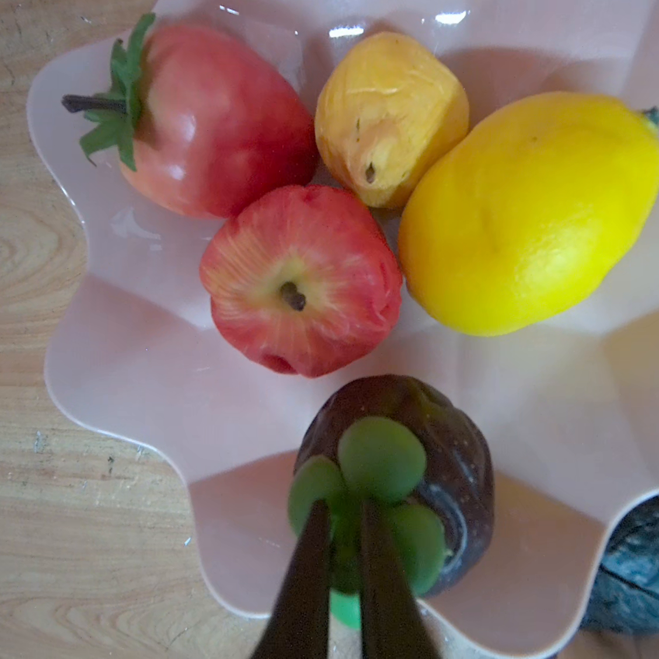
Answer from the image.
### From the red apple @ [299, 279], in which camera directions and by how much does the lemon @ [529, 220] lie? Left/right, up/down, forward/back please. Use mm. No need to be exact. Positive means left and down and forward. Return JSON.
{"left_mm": -64, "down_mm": -15, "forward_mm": -11}

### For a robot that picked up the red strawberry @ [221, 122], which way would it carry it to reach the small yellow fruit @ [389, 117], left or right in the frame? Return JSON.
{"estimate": "right"}

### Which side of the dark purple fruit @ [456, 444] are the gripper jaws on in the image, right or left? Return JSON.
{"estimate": "left"}

